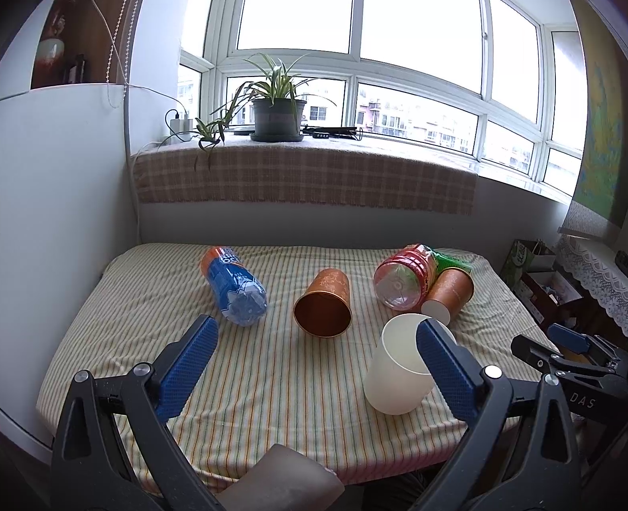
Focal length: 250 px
Camera-to-spot at pixel [503, 315] range?
A: 486 millimetres
B: 339 millimetres
C: 695 millimetres
D: 996 millimetres
B
If I'm looking through this camera, how far away is the spot at pixel [433, 259]?
A: 365 millimetres
B: 201 millimetres
C: 61 millimetres
D: 110 millimetres
A
Tell me how far into the scene the spot at pixel [112, 189] sits, measured from the camera.
A: 416 millimetres
B: 694 millimetres
C: 1933 millimetres
D: 1158 millimetres
A
depth of the spot at pixel [195, 212]
A: 1079 millimetres
B: 547 millimetres
B
